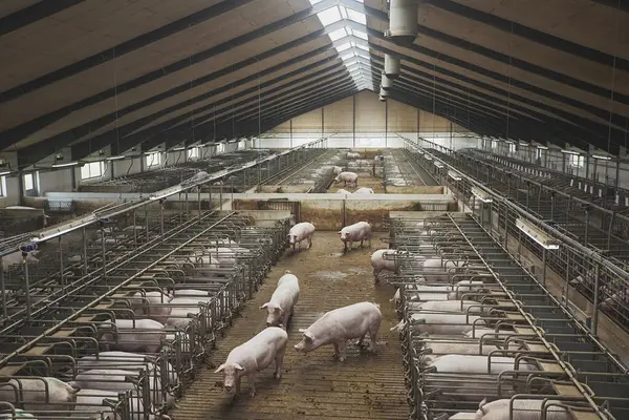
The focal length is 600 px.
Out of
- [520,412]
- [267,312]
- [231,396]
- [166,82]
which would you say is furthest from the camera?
[166,82]

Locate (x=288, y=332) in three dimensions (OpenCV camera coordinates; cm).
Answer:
(-46, 220, 1084)

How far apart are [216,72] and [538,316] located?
17360 millimetres

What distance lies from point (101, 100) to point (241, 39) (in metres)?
4.78

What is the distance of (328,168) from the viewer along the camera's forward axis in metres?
32.2

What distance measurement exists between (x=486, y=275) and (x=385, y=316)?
229 cm

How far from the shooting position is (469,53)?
19.4 m

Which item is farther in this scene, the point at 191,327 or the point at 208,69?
the point at 208,69

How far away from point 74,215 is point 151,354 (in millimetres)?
10961

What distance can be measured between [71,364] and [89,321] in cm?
108

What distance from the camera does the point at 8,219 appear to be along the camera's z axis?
16.6 metres

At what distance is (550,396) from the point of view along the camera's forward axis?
18.7ft

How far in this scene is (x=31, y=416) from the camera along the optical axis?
569cm

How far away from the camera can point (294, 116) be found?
53125 mm

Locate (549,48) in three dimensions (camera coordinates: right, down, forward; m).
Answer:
(5.85, -4.00, 14.91)

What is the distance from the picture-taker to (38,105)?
16.4 m

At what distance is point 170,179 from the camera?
83.9 feet

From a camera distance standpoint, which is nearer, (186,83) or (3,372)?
(3,372)

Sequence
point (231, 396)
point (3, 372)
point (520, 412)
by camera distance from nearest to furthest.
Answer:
point (520, 412) < point (3, 372) < point (231, 396)

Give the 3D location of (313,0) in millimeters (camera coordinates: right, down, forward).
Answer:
(-16, -6216, 17844)

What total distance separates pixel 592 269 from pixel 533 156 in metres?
30.1

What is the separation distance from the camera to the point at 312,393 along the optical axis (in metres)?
8.31

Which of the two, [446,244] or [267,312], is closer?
[267,312]
